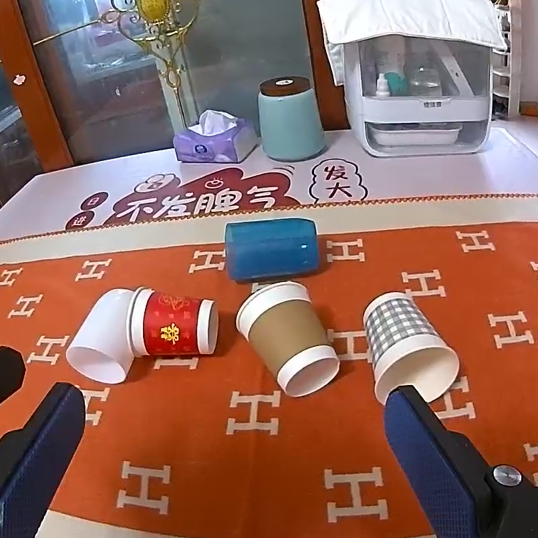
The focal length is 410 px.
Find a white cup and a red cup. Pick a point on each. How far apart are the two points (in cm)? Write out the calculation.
White cup: at (99, 349), depth ≈ 36.9 cm
Red cup: at (162, 323), depth ≈ 38.0 cm
Offset across the image ≈ 6.5 cm
Depth offset = 38.0 − 36.9 = 1.1 cm
Total distance = √(offset across the image² + depth offset²) = √(6.5² + 1.1²) = 6.6 cm
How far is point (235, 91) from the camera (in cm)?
82.2
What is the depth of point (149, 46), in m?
0.748
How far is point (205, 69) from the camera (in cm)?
78.9
